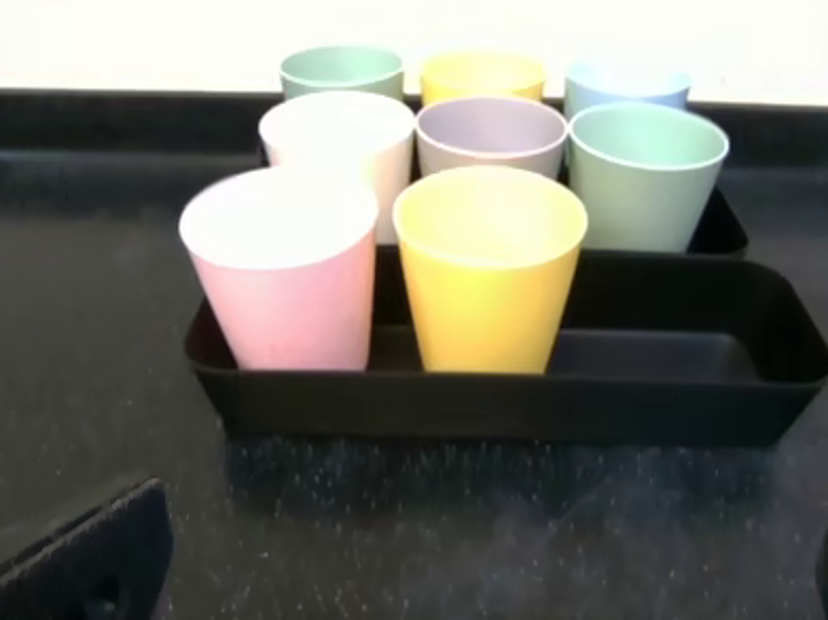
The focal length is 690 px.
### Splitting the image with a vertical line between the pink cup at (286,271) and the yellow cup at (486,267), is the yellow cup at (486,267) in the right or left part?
right

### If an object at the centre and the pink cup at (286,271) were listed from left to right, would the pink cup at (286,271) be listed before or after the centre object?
before

